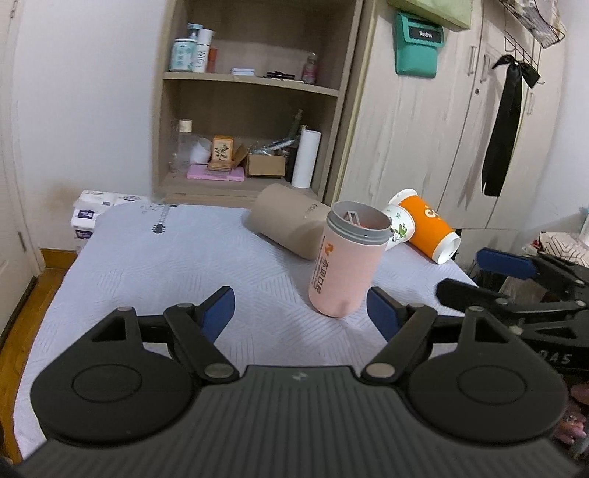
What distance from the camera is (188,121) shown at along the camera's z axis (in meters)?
0.735

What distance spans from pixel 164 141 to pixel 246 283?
0.569 meters

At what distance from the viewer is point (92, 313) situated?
0.205 meters

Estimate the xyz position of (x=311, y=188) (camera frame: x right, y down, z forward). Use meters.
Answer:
(0.043, -0.119, 0.842)

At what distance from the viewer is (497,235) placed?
1.045m

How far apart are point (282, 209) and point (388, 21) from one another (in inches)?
22.53

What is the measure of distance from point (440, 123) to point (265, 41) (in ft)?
2.035

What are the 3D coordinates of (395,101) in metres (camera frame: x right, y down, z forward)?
(0.254, -0.326, 0.634)

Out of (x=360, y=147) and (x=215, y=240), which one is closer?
(x=215, y=240)

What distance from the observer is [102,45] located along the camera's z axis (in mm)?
662

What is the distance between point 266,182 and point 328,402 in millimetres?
801

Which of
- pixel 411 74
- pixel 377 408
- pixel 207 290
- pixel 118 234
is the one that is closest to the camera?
pixel 377 408

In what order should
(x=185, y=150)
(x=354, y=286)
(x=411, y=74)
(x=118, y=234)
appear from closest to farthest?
(x=354, y=286)
(x=118, y=234)
(x=411, y=74)
(x=185, y=150)

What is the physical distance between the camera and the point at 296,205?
13.62 inches

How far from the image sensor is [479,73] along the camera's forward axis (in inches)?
24.35

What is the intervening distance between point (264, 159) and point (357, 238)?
25.52 inches

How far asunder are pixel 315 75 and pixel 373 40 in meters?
0.316

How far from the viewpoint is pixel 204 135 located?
0.884 m

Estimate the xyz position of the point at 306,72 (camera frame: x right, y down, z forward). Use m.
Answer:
(0.031, -0.520, 0.828)

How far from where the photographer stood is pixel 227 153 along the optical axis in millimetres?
846

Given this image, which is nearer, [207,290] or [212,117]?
[207,290]

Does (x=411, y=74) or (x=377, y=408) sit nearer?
(x=377, y=408)

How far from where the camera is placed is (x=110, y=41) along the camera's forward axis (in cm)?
66.6
